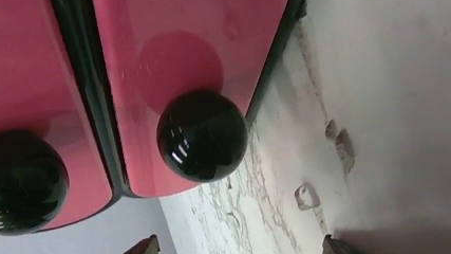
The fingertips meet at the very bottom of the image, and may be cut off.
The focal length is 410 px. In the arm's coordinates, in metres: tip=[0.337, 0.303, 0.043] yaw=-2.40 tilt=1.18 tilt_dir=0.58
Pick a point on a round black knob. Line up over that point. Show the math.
Round black knob: pixel (10, 177)
Where the gripper would land: (315, 222)
Error right in the picture ≈ -0.015 m
Error up in the picture ≈ 0.041 m
Picture right, in the arm's axes = (cos(yaw), sin(yaw)) = (cos(-2.40), sin(-2.40)) = (-0.737, -0.675)
Picture up, in the arm's axes = (-sin(yaw), cos(yaw)) = (0.675, -0.737)
Move = error right × picture right + error up × picture up = -0.015 × (-0.737, -0.675) + 0.041 × (0.675, -0.737) = (0.039, -0.020) m
New position = tip + move = (0.337, 0.303) + (0.039, -0.020) = (0.376, 0.283) m
Distance to move = √(0.039² + (-0.020)²) = 0.044 m
Lined up before the move (within 0.02 m)? 0.044 ≥ 0.02, so no
